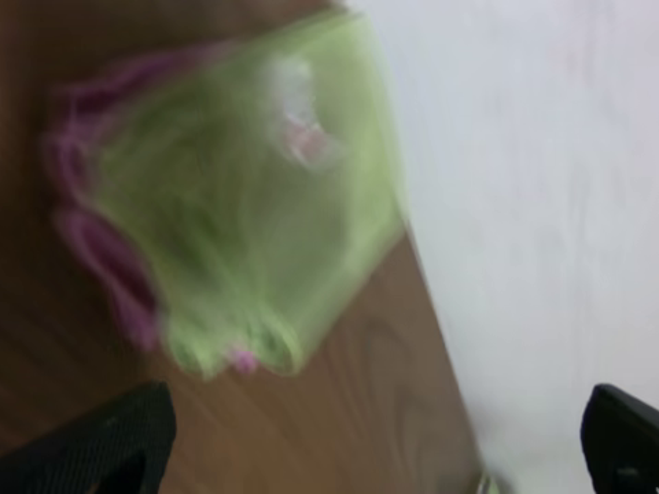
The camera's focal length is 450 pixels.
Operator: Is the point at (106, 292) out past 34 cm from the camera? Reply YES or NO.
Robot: NO
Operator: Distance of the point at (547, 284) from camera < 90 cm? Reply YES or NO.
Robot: YES
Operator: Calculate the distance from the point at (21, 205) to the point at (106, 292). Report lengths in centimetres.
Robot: 4.7 cm
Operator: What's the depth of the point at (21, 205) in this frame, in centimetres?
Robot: 16.9 cm
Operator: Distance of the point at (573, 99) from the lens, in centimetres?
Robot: 28.9 cm
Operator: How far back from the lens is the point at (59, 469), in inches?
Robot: 2.6 in
